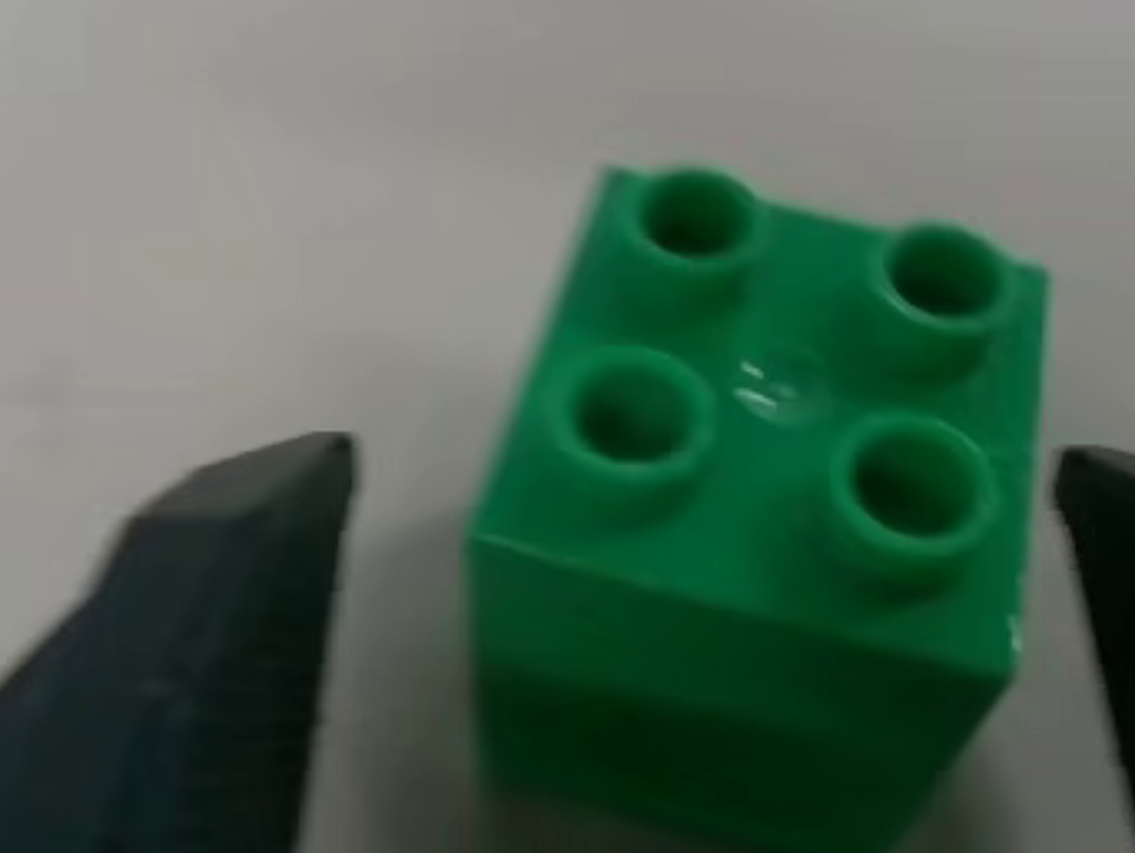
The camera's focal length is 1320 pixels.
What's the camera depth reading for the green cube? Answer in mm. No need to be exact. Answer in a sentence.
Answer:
In this image, the depth of the green cube is roughly 81 millimetres.
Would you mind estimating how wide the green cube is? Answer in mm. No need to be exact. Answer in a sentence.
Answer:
From the image, the width of the green cube is estimated at 33 millimetres.
